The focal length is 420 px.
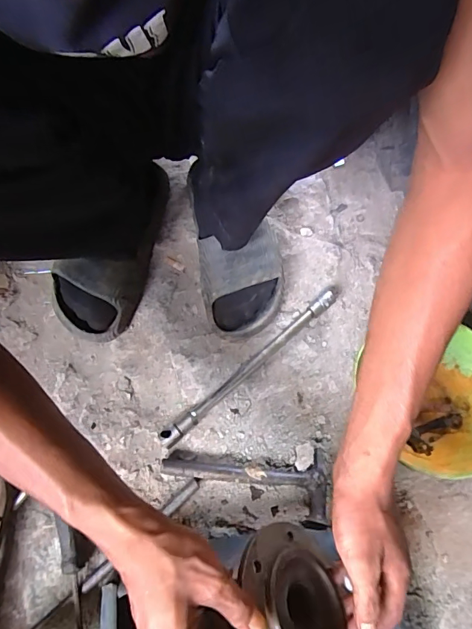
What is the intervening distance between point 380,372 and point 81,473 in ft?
0.793

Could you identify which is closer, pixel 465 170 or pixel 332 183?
pixel 465 170

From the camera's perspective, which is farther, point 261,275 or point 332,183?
point 332,183

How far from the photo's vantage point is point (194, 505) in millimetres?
522

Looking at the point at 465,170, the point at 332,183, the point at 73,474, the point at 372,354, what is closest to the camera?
the point at 465,170

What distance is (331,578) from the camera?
394 millimetres

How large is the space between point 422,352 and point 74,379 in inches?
17.40

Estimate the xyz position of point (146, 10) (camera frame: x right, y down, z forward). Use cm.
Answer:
(-4.3, -14.7, 20.2)

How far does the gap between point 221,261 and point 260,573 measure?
0.344 meters

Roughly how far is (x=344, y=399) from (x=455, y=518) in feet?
0.627

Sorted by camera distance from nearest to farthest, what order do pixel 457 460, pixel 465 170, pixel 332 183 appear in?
pixel 465 170
pixel 457 460
pixel 332 183

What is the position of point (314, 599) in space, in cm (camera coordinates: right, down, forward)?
(7.1, 25.8, 37.8)

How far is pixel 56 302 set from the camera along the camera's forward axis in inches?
21.95

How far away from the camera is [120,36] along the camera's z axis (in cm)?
21.2

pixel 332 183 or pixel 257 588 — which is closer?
pixel 257 588

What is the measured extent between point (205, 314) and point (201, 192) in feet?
0.596

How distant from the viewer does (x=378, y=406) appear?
0.327 metres

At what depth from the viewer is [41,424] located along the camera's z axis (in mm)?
324

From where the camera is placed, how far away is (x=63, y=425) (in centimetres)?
34.2

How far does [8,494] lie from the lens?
0.494m

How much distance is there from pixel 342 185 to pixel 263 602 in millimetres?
558

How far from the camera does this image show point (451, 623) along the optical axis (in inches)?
18.58

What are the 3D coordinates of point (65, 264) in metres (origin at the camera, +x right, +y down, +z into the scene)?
(-0.224, -0.066, 0.550)
